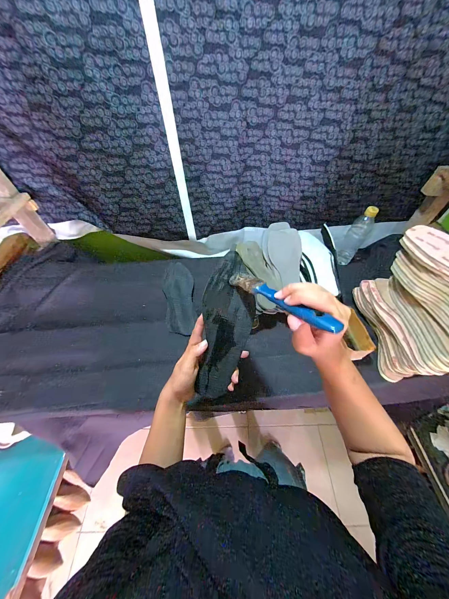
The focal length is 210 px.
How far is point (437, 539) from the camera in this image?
222 mm

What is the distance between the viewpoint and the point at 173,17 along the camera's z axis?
452 millimetres

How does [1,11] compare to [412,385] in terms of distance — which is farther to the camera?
[412,385]

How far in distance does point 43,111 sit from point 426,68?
995mm

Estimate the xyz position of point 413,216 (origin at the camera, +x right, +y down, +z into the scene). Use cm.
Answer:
(74.9, -32.8, 83.5)

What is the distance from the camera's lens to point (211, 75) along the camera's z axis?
1.745 ft

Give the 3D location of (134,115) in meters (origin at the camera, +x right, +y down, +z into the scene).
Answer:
(-0.236, -0.480, 0.550)

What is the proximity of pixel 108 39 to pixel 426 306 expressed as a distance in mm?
888

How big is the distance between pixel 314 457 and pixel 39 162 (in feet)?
5.60

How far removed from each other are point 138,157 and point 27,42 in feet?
0.87

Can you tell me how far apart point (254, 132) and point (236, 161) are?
9.1 centimetres

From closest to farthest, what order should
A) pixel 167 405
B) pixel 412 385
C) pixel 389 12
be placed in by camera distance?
pixel 167 405
pixel 389 12
pixel 412 385

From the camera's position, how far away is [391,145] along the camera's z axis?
27.35 inches

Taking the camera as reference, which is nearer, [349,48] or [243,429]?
[349,48]

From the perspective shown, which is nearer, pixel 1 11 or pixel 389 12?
pixel 1 11

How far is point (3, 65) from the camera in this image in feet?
1.56

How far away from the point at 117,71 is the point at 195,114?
0.20m

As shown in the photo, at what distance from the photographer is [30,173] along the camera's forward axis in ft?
2.30

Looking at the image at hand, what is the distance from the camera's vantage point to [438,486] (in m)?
0.62

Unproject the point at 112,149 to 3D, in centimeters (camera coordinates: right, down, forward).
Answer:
(-31.2, -42.0, 58.8)

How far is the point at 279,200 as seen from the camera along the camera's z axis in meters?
0.81

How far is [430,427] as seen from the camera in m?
0.66

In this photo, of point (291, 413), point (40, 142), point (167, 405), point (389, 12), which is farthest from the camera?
point (291, 413)
